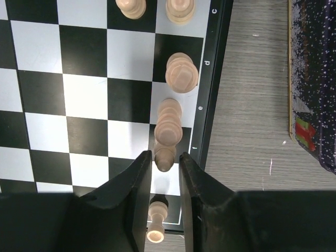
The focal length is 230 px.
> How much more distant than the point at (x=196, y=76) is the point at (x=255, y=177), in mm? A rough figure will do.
The point at (x=255, y=177) is more remote from the camera than the point at (x=196, y=76) by 91mm.
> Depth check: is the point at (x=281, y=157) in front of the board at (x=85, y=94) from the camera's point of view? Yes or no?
no
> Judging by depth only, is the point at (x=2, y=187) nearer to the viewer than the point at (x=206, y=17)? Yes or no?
no
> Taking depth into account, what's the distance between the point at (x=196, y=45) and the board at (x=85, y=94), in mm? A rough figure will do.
In the real scene, the point at (x=196, y=45) and the board at (x=85, y=94) are separated by 85mm, point to point.
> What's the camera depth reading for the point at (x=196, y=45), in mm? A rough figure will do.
The distance between the lens and the point at (x=196, y=45) is 149mm.
